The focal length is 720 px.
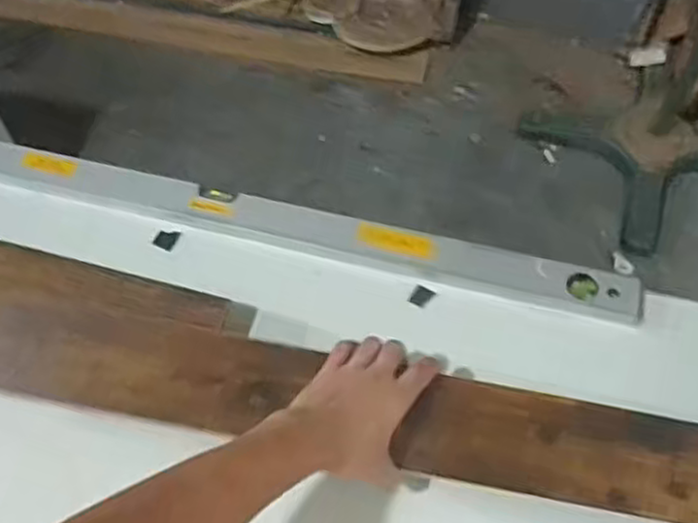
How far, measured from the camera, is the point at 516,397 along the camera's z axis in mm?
716

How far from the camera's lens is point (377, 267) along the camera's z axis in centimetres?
85.1

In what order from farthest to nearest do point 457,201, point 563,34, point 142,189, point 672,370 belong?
point 563,34 > point 457,201 > point 142,189 > point 672,370

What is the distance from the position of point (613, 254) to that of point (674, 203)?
0.828 ft

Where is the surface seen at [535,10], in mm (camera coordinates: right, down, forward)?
(500, -683, 2029)

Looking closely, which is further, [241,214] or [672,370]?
[241,214]

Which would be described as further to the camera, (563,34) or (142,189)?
(563,34)

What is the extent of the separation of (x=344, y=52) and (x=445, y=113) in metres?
0.344

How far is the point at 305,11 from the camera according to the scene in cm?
208.7

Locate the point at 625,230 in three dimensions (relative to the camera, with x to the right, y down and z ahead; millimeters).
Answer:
(646, -72, 1772)

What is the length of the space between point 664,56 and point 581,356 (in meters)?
1.428

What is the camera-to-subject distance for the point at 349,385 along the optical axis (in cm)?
62.5

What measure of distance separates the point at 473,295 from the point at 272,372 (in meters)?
0.273

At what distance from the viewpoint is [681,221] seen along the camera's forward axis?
1873mm

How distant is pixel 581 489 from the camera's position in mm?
678

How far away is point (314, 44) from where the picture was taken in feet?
6.798

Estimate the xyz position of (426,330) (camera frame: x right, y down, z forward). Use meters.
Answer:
(0.086, 0.079, 0.829)

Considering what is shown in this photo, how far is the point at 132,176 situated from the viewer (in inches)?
34.23

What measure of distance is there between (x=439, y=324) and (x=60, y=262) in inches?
17.06

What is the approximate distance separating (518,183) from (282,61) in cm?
75.4

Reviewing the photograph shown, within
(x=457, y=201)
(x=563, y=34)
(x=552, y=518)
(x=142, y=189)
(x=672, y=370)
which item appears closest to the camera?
(x=552, y=518)

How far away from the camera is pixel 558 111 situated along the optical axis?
6.349 ft

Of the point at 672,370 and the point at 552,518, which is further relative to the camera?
the point at 672,370
